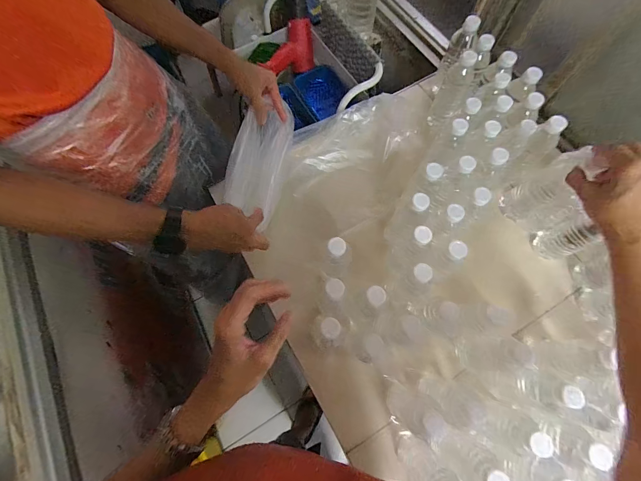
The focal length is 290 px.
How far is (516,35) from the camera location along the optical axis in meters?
0.69

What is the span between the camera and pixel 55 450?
45.7cm

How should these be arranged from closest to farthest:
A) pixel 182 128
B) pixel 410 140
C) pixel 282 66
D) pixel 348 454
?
pixel 348 454
pixel 182 128
pixel 410 140
pixel 282 66

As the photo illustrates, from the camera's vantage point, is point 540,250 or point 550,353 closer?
point 550,353

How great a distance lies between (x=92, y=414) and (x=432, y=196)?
727mm

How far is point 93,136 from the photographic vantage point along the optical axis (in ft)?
1.40

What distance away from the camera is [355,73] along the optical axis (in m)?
0.84

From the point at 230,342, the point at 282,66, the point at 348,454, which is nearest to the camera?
the point at 230,342

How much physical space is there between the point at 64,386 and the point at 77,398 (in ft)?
0.12

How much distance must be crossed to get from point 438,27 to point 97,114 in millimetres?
974

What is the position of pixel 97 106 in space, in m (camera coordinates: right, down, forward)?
(-0.314, -0.189, 0.414)

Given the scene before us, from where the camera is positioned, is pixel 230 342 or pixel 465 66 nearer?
pixel 230 342

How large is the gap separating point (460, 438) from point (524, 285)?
1.063 feet

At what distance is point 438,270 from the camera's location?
501mm

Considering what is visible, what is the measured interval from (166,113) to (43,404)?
20.49 inches

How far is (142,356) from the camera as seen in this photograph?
73.9 cm

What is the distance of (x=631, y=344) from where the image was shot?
29.0cm

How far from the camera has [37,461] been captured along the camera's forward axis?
442mm

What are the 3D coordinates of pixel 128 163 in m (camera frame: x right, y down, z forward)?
(-0.316, -0.128, 0.483)

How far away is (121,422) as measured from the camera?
573mm

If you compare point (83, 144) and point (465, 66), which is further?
point (465, 66)

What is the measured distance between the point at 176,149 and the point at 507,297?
0.72 m

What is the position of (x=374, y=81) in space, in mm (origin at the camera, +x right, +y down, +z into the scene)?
(137, -400, 738)
